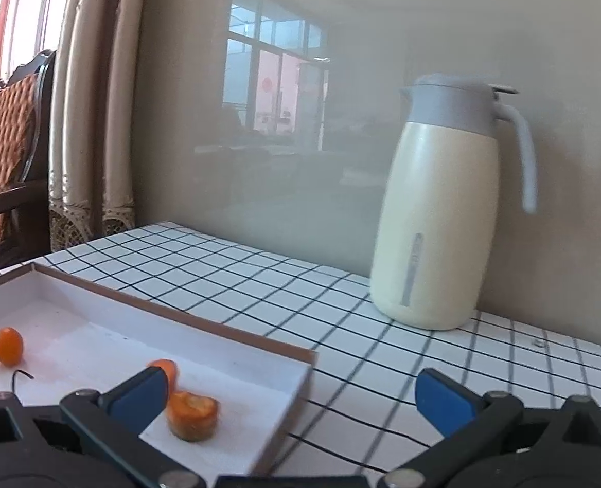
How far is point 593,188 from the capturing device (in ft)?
1.23

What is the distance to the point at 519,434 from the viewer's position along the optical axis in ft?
0.24

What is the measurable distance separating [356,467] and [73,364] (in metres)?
0.24

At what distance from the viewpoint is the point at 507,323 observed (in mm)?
432

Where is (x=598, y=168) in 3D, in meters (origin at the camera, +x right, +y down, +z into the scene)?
(0.369, -0.105, 0.365)

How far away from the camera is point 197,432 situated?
218 millimetres

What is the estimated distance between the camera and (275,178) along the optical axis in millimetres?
597

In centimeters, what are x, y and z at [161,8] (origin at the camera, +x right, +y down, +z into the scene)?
(-28.1, -49.6, 64.9)

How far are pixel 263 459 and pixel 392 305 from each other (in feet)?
0.86

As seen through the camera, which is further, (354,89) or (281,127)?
(281,127)

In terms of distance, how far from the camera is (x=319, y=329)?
1.263 feet

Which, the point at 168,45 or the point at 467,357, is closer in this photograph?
the point at 467,357

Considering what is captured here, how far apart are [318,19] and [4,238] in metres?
0.82

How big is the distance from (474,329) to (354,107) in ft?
1.09

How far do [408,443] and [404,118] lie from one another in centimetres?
39.8

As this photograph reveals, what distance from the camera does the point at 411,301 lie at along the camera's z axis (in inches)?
15.51

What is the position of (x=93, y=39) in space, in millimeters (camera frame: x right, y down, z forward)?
(-392, -407, 586)

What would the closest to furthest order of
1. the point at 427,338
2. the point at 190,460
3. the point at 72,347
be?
the point at 190,460, the point at 72,347, the point at 427,338

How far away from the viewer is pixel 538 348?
371 millimetres

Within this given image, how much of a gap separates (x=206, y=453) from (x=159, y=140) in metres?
0.64

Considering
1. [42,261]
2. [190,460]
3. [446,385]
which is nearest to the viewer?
[446,385]

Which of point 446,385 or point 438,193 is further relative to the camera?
point 438,193

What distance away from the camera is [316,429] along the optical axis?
24.9cm
